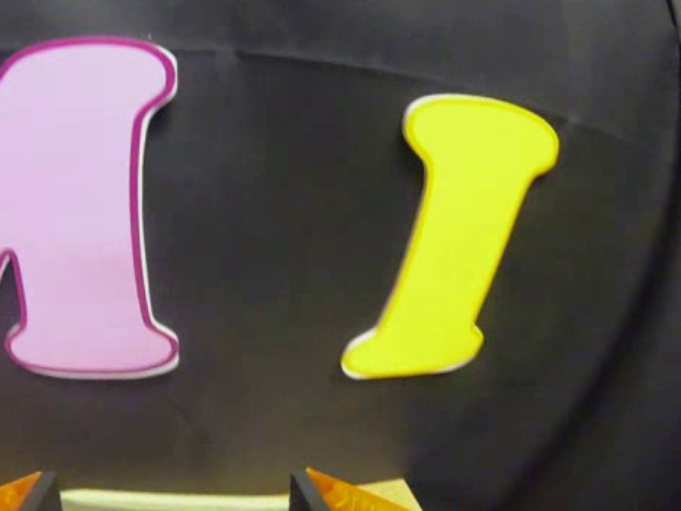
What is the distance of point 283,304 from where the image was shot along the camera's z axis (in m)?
0.373

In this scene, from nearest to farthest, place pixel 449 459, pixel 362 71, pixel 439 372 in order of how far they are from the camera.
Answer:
pixel 362 71, pixel 439 372, pixel 449 459

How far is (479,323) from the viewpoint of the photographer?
1.494 ft

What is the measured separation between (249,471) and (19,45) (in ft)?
1.679

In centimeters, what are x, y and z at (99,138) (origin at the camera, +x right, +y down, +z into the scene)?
(-15.0, -9.0, 26.8)

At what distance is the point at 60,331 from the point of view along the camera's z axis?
1.031ft

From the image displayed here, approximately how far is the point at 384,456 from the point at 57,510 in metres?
0.480

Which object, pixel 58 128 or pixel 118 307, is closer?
pixel 58 128

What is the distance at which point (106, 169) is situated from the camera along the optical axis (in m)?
0.278

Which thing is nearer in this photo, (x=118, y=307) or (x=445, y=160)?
(x=118, y=307)

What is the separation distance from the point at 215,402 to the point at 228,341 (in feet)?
0.263

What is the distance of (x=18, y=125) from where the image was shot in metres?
0.242

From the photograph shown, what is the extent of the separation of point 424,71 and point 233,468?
1.549ft

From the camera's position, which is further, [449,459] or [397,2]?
[449,459]

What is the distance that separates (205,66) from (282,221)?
0.136 meters

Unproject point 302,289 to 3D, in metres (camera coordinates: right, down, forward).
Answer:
(-0.030, 0.031, 0.372)

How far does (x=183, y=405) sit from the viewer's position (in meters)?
0.391

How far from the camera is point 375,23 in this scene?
0.301 metres

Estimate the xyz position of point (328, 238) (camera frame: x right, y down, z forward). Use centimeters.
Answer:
(-0.8, -1.4, 36.0)

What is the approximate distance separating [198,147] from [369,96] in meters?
0.129

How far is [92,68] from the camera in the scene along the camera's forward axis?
24.8cm

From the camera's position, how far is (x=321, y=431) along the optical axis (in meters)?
0.466

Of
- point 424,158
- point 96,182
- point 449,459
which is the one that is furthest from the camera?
point 449,459
